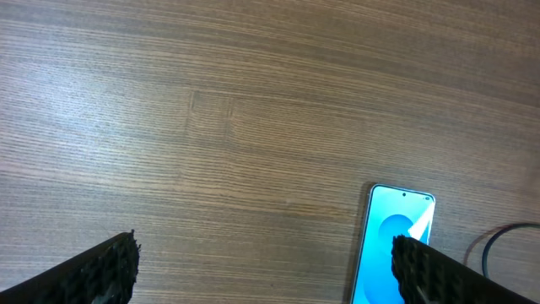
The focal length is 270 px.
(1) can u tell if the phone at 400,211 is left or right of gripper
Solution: right
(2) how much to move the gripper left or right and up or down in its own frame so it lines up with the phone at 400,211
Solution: right: 13.2 centimeters; down: 10.2 centimeters
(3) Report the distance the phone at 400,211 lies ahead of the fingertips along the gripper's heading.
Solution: 15.1 centimeters
